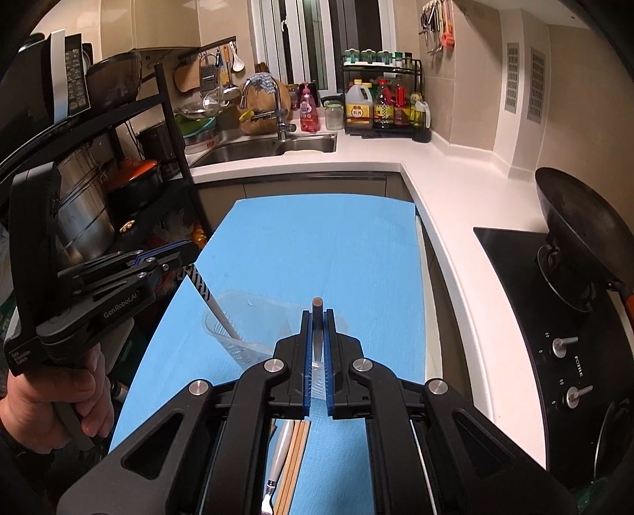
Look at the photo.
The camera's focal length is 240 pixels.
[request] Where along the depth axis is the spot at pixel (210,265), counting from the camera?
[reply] 52.6cm.
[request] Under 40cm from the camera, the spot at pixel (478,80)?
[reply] No.
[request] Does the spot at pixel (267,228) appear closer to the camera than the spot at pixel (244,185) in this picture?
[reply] Yes.
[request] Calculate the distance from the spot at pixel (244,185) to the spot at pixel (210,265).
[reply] 46.8cm.
